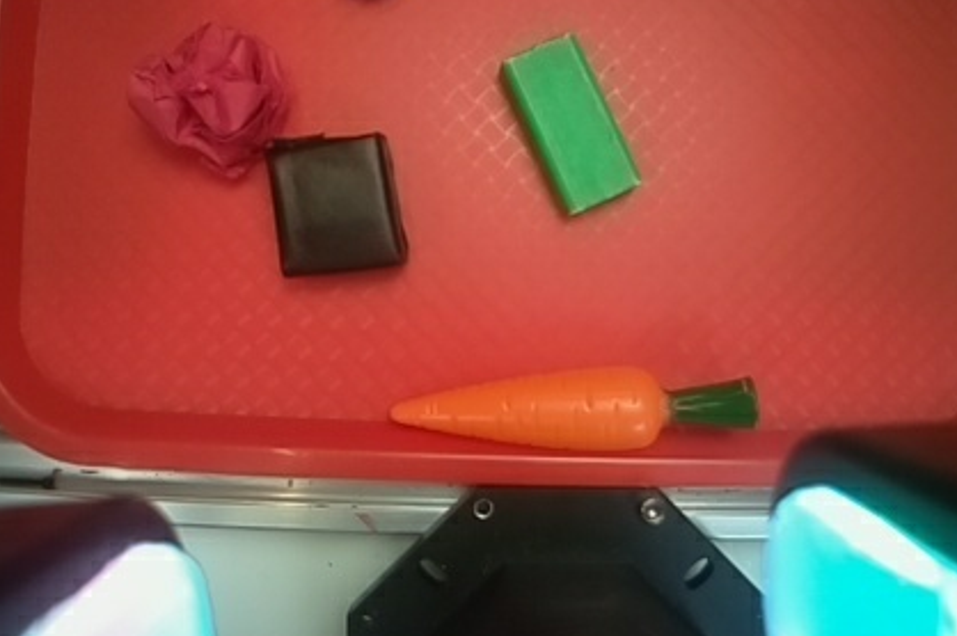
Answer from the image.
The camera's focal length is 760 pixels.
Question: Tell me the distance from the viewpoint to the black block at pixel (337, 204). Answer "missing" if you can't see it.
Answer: 253mm

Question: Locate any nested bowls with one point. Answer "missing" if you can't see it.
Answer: missing

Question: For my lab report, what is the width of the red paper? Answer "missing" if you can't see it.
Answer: 44mm

